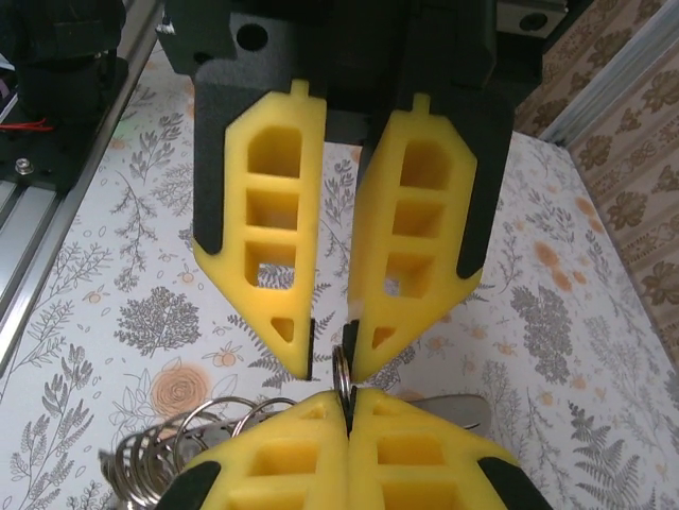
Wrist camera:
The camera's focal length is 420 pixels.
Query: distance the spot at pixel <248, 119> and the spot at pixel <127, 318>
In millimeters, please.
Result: 292
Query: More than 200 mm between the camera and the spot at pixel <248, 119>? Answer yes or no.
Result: no
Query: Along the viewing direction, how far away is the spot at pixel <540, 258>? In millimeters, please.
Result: 555
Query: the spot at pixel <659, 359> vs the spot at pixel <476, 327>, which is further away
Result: spot at pixel <659, 359>
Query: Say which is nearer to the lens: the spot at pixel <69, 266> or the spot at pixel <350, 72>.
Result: spot at pixel <350, 72>
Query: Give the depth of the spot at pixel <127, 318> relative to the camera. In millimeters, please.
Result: 323
